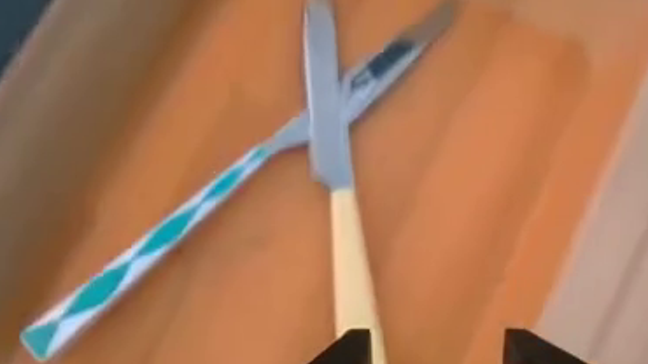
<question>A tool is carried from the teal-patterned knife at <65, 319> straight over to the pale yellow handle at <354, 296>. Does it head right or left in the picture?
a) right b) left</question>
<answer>a</answer>
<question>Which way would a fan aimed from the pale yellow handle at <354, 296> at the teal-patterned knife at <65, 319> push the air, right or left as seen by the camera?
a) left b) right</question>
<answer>a</answer>
